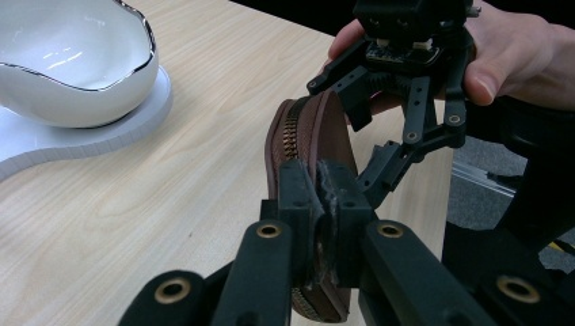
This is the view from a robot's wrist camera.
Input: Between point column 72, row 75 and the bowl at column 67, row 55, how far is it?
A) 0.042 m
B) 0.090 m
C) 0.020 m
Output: C)
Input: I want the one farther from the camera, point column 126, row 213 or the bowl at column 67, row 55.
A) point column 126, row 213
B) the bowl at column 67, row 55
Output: B)
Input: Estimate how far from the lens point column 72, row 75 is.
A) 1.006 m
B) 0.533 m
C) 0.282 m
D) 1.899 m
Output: C)
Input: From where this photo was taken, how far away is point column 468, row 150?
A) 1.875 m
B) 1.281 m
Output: B)
